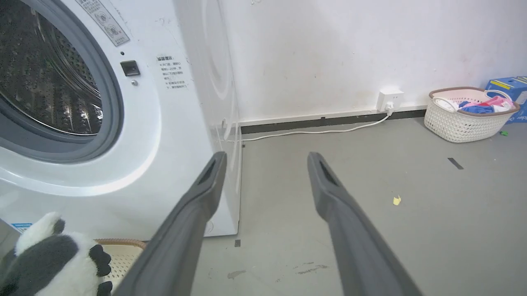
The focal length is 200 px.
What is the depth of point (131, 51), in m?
0.28
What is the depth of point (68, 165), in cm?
40.7
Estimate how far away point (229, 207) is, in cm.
48.0
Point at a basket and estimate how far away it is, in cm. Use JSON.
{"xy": [462, 126], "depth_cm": 74.7}
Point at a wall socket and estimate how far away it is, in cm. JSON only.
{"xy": [390, 95], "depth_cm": 87.5}
